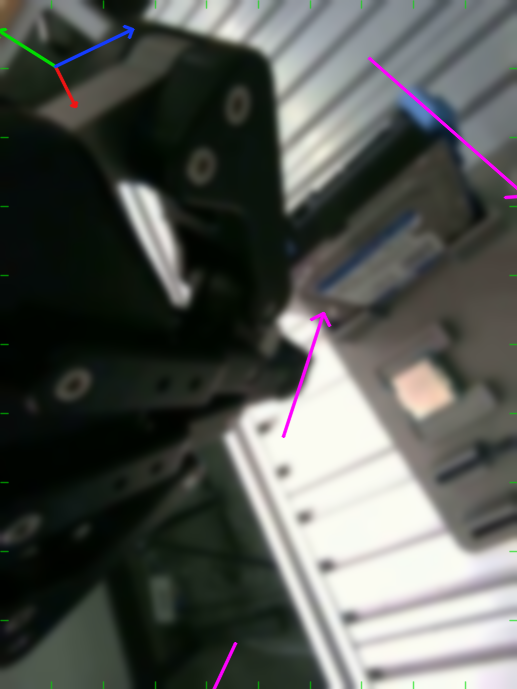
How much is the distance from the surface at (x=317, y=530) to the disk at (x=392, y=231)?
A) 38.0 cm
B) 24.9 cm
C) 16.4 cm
B) 24.9 cm

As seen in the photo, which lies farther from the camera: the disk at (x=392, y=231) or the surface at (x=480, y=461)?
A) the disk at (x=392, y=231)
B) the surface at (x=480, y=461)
B) the surface at (x=480, y=461)

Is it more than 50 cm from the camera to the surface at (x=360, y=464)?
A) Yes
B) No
B) No

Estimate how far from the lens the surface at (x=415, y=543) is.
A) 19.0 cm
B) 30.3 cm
B) 30.3 cm

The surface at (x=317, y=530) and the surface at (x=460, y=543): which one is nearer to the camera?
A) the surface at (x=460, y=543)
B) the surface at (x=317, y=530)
A) the surface at (x=460, y=543)

